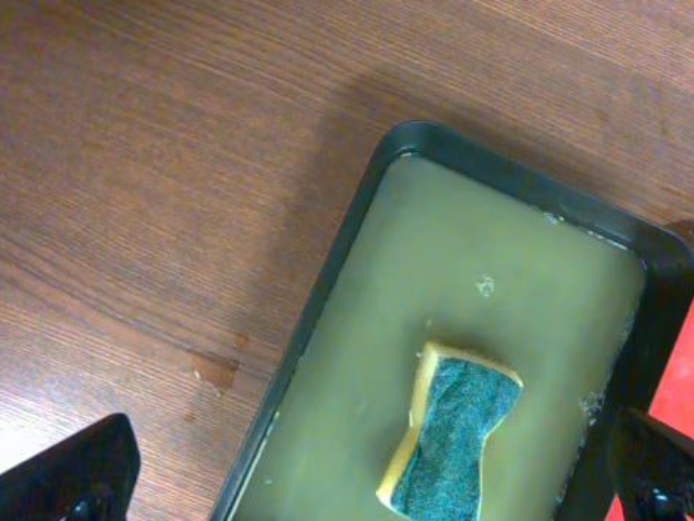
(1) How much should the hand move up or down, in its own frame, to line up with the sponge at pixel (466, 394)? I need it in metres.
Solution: Down by 0.102 m.
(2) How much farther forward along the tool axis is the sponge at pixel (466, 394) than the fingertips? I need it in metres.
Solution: Roughly 0.131 m.
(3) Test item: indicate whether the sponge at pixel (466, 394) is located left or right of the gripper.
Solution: Right.
